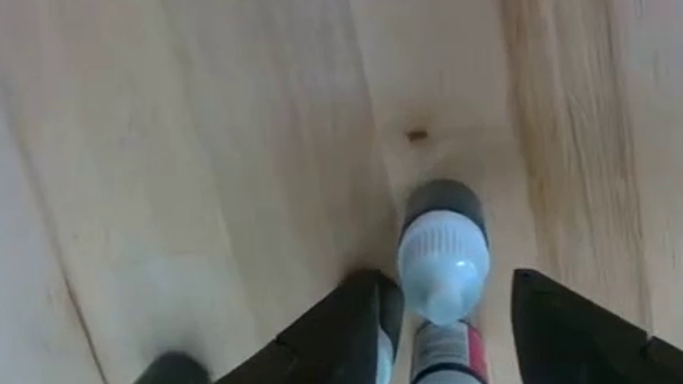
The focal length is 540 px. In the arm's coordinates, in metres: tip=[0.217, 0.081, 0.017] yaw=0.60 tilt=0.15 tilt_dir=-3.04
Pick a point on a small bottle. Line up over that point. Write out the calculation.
Small bottle: at (449, 368)
Going straight down, the gripper lands at: (456, 299)
Gap right in the image ≈ -0.002 m
Gap up in the image ≈ -0.018 m
Image right, in the arm's axes = (cos(yaw), sin(yaw)) = (cos(0.60), sin(0.60)) = (0.825, 0.565)
Image up, in the arm's axes = (-sin(yaw), cos(yaw)) = (-0.565, 0.825)
Move = gap right × image right + gap up × image up = -0.002 × (0.825, 0.565) + (-0.018) × (-0.565, 0.825) = (0.009, -0.016) m
Goal = tip + move = (0.217, 0.081) + (0.009, -0.016) = (0.226, 0.065) m
Distance to move = √(0.009² + (-0.016)²) = 0.018 m
Lined up to begin with (within 0.02 m)? 0.018 < 0.02, so yes
